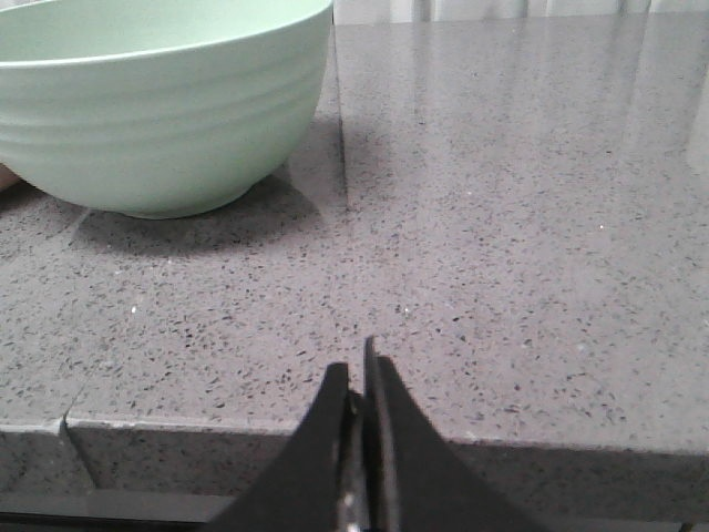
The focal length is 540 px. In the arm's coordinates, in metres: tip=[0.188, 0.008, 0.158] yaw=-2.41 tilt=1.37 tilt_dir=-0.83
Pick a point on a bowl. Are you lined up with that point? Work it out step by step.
Bowl: at (155, 122)
Where the gripper would land if it went straight down: below the picture
Offset right in the picture: about -0.079 m
Offset up in the picture: about 0.132 m
Picture right, in the arm's axes = (cos(yaw), sin(yaw)) = (cos(-2.41), sin(-2.41)) = (-0.744, -0.668)
Picture up, in the arm's axes = (-sin(yaw), cos(yaw)) = (0.668, -0.744)
Move = offset right * picture right + offset up * picture up = -0.079 * (-0.744, -0.668) + 0.132 * (0.668, -0.744) = (0.147, -0.045) m
New position = tip + move = (0.188, 0.008) + (0.147, -0.045) = (0.335, -0.037) m
Length of the move = sqrt(0.147^2 + (-0.045)^2) = 0.154 m
Lined up (within 0.02 m)? 0.154 >= 0.02, so no
